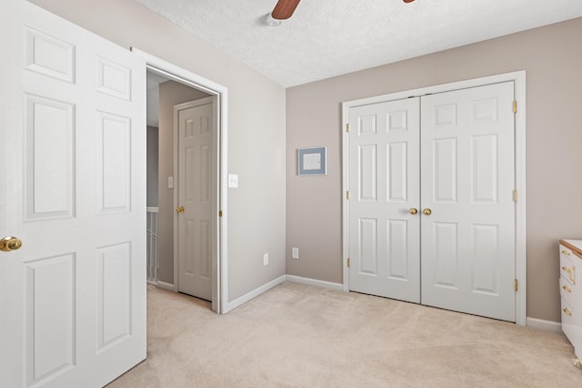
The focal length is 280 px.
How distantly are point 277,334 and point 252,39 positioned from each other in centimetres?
247

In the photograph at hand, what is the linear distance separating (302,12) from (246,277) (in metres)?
2.43

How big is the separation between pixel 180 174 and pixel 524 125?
3329 millimetres

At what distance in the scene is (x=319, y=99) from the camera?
338 cm

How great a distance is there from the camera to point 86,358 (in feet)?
5.08

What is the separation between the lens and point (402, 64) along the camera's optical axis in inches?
114

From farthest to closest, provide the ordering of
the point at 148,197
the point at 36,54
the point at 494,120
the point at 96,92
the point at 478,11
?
1. the point at 148,197
2. the point at 494,120
3. the point at 478,11
4. the point at 96,92
5. the point at 36,54

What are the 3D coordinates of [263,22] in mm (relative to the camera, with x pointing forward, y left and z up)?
(2181, 213, 1326)

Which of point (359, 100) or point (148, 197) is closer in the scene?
point (359, 100)

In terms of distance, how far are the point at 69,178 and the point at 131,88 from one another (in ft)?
2.24

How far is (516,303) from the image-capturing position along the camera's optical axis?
243cm

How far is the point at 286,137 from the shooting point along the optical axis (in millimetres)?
3614

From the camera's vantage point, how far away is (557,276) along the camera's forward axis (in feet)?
7.52

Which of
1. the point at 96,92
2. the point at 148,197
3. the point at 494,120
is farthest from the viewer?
the point at 148,197

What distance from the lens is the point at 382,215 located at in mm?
3012

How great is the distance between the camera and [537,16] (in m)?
2.18

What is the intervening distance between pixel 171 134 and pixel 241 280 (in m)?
1.90

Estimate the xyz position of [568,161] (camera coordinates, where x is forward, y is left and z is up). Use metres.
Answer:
(2.25, -2.15, 0.25)

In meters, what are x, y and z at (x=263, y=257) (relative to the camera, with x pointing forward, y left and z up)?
(3.23, 0.31, -0.72)

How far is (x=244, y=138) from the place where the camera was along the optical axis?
9.62 feet

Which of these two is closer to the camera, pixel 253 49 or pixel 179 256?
pixel 253 49

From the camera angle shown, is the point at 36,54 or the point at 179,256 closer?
the point at 36,54

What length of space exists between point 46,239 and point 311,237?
2.56m
